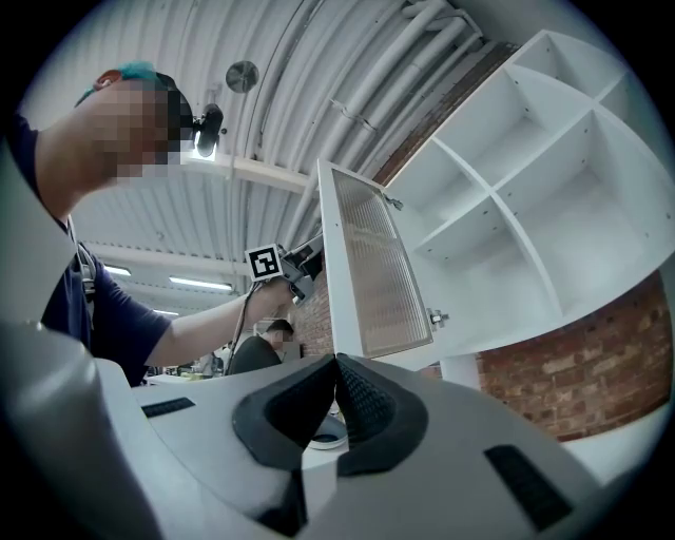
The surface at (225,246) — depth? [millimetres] 2181 mm
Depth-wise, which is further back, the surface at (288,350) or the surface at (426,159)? the surface at (288,350)
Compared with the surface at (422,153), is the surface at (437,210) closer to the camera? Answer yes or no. no
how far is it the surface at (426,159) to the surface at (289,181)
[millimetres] 1187 mm
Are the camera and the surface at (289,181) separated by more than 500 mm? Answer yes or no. yes
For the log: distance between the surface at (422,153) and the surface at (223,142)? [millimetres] 1569 mm
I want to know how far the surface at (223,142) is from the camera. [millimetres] 978 mm
